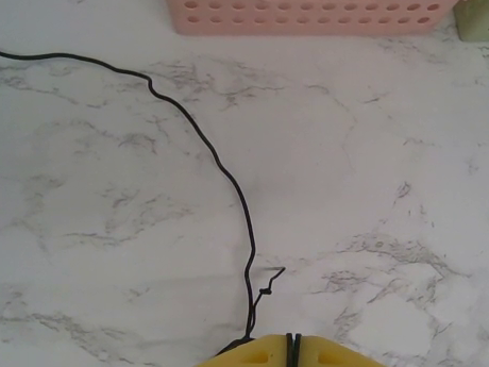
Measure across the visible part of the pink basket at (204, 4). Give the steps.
Physical size ~ 18.8 cm
Edges: (168, 6), (453, 6)
Apparent size = 453 - 168 = 285 px
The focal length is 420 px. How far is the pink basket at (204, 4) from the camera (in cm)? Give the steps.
Distance from the camera = focal length * physical size / apparent size = 420 * 18.8 / 285 = 27.7 cm
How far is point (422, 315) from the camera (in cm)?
29.0
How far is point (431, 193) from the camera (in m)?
0.303
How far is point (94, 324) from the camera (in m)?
0.261
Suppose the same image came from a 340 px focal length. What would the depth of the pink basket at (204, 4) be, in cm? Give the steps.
Distance from the camera = focal length * physical size / apparent size = 340 * 18.8 / 285 = 22.4 cm
